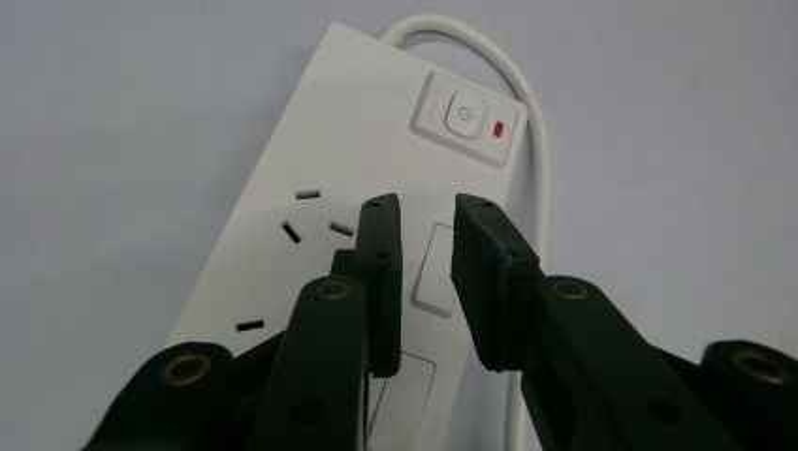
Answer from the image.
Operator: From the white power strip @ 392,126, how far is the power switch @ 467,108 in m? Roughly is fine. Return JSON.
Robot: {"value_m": 0.03}
